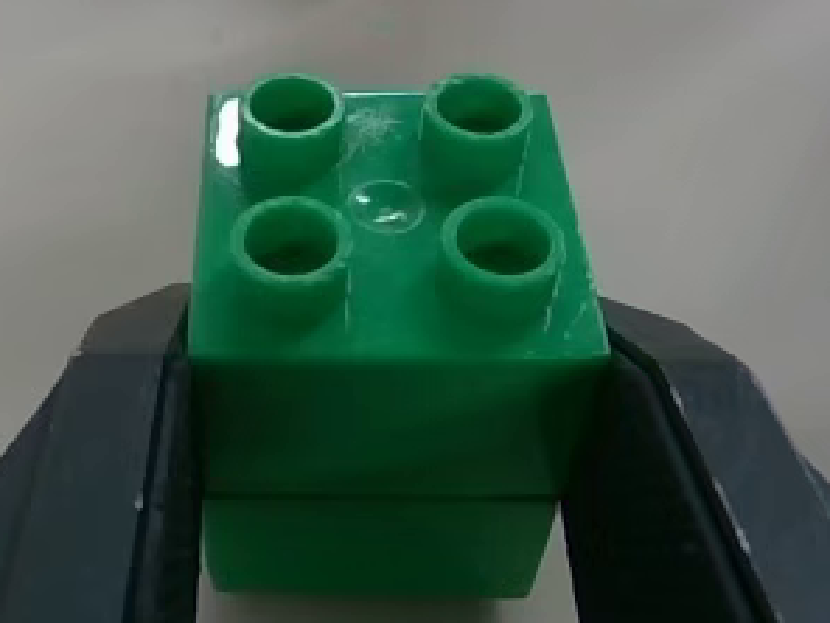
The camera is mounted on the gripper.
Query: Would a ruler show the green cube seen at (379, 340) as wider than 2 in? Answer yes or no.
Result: no
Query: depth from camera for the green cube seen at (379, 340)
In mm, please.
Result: 81 mm
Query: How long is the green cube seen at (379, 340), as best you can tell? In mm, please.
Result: 46 mm
